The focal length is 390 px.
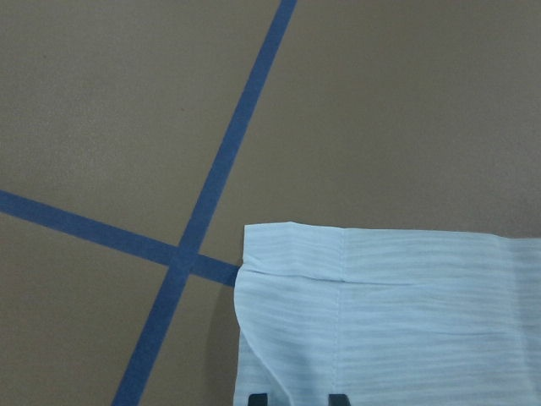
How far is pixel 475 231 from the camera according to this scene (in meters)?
0.21

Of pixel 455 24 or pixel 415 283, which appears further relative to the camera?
pixel 455 24

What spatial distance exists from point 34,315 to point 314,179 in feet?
0.47

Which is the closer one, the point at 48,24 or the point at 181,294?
the point at 181,294

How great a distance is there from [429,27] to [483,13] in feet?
0.16

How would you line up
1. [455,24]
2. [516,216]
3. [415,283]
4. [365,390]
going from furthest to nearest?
[455,24]
[516,216]
[415,283]
[365,390]

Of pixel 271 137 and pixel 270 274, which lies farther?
pixel 271 137

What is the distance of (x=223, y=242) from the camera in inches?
7.47

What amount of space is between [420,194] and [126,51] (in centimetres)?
18.6

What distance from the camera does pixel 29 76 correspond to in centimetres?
21.5

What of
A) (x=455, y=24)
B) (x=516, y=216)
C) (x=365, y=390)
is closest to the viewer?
(x=365, y=390)

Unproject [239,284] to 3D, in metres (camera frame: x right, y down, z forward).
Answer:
(-0.014, 0.037, 0.181)

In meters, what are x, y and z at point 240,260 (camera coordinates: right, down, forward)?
(-0.014, 0.026, 0.187)

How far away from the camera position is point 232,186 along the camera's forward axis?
0.663 feet

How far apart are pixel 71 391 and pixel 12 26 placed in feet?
0.67

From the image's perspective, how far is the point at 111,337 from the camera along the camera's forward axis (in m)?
0.17

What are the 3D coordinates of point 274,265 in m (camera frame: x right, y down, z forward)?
(0.002, 0.028, 0.186)

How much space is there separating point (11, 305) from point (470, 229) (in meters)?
0.22

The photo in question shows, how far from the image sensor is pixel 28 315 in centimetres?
16.7

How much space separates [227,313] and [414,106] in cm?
16.3

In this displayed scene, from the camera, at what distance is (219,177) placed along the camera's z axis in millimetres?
203

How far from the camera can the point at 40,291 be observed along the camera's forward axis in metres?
0.17

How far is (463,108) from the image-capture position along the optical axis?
241mm
